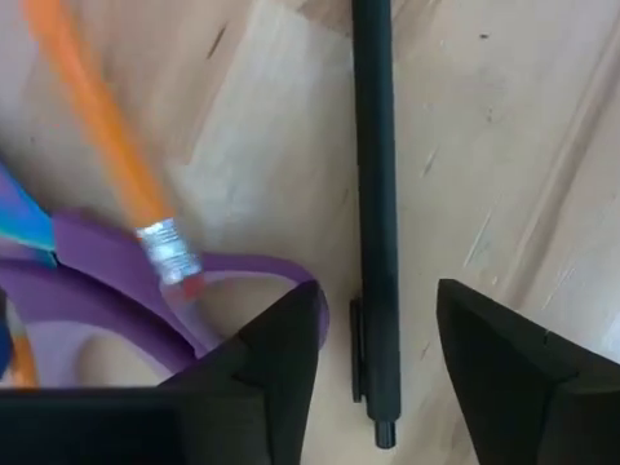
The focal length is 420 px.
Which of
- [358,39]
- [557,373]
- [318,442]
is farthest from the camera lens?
[318,442]

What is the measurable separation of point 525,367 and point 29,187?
123 mm

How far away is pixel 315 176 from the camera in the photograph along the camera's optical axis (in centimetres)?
11.6

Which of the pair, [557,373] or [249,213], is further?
[249,213]

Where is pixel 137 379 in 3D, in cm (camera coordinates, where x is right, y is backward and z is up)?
(-4.8, -12.3, -4.1)

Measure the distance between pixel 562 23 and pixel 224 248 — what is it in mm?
113

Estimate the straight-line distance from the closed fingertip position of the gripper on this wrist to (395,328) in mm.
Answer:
13

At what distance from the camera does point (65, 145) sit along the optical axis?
0.372ft

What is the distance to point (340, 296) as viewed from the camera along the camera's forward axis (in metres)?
0.121

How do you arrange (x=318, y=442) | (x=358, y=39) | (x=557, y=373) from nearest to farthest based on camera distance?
(x=557, y=373)
(x=358, y=39)
(x=318, y=442)

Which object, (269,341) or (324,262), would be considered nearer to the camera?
(269,341)

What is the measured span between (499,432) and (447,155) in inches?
2.81

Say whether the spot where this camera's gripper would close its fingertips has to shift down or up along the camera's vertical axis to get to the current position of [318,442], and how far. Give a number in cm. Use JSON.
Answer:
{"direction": "down", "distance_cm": 4.5}

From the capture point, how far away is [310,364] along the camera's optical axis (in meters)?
0.088

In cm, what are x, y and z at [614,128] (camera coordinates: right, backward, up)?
(8.9, -11.5, 3.0)

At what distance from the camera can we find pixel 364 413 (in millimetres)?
126

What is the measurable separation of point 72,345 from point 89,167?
0.047 m

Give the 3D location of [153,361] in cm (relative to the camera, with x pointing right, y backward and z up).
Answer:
(-4.3, -11.9, -3.5)

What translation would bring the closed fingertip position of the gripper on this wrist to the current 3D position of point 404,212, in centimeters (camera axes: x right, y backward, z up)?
(0.7, -1.0, 2.4)

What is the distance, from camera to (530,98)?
0.114 meters

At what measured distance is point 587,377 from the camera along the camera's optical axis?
0.059m

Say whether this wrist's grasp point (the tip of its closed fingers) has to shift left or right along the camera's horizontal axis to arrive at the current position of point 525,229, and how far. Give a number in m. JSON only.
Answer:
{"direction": "right", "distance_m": 0.043}

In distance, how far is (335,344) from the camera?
123 mm

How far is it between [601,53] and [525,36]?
2.4 cm

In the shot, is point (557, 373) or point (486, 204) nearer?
point (557, 373)

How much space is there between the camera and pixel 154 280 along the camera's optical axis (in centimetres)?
11.4

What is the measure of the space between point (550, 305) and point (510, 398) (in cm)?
6.3
